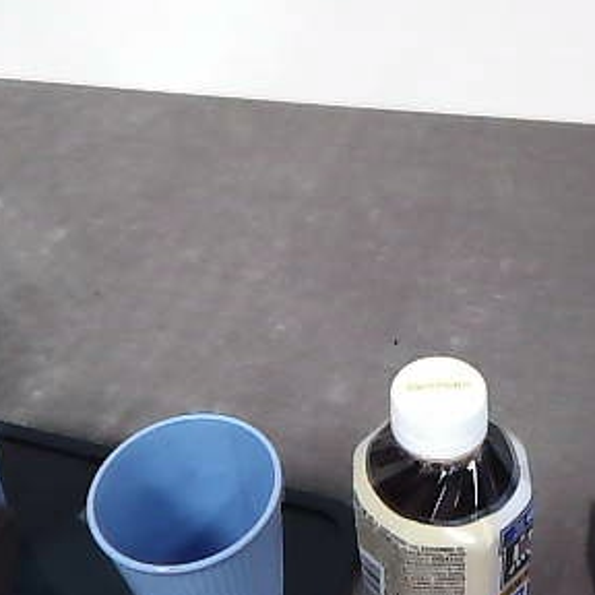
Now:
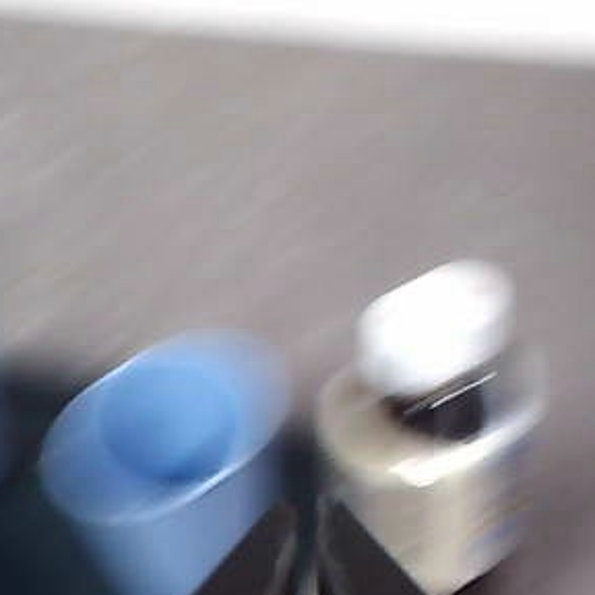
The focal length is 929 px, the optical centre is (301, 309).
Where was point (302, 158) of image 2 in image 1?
[306, 225]
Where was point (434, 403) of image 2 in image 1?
[459, 471]
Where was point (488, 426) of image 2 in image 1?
[503, 497]
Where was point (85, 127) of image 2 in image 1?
[92, 196]
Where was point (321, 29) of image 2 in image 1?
[321, 100]
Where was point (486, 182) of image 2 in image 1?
[486, 248]
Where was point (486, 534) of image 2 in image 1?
out of view
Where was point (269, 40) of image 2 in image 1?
[271, 111]
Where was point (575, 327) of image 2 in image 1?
[578, 391]
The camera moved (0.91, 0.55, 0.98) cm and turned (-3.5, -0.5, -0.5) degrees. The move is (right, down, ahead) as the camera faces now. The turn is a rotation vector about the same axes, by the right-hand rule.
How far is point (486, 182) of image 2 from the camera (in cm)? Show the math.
Same point in image 1: (486, 248)
Lens distortion: small
Without the rotation = (486, 248) rotated by (3.5, 0.5, 0.5) degrees = (496, 192)
Disparity in x = 496 - 486 = 10 px
Pixels from centre = 496 - 301 = 195 px
Depth = (focal length * move right - pixels from centre * move ahead) / disparity = (929 * 0.91 - 195 * 0.98) / 10 = (845.39 - 191.1) / 10 = 654.29 / 10 = 65.4 cm
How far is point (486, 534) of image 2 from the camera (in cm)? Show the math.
Same point in image 1: out of view, so can't triangulate
Depth ≈ 31.5 cm
